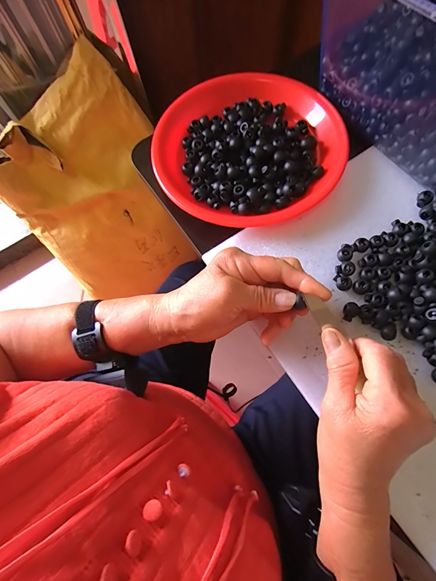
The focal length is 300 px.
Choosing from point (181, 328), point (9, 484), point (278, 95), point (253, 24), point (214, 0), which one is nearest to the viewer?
point (9, 484)

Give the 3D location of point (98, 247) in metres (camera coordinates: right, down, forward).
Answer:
(-0.335, -0.120, 0.854)

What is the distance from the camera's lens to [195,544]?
199 mm

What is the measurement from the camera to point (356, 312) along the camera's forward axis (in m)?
0.297

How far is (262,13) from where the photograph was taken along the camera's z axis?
770mm

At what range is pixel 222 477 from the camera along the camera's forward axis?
279 millimetres

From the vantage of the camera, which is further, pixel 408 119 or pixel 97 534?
pixel 408 119

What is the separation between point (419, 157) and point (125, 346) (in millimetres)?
374

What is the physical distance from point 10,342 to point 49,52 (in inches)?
32.57

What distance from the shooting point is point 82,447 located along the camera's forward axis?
0.208 m

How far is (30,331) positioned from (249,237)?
0.829ft

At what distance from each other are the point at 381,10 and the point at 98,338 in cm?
49.9

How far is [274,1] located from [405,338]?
891 millimetres

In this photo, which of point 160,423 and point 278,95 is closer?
point 160,423

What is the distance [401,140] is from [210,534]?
16.62 inches

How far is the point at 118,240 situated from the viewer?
2.822 ft

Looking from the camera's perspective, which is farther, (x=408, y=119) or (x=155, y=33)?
(x=155, y=33)

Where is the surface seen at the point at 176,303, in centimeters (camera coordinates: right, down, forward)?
(-3.7, 1.2, 27.2)

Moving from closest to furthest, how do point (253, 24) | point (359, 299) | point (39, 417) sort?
point (39, 417) < point (359, 299) < point (253, 24)

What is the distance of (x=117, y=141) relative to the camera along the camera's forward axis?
27.89 inches

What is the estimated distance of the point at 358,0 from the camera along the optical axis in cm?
43.8

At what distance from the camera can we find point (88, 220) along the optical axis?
82.6 centimetres

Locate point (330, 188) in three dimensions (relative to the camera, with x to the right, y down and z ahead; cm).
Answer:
(12.6, -11.4, 33.7)
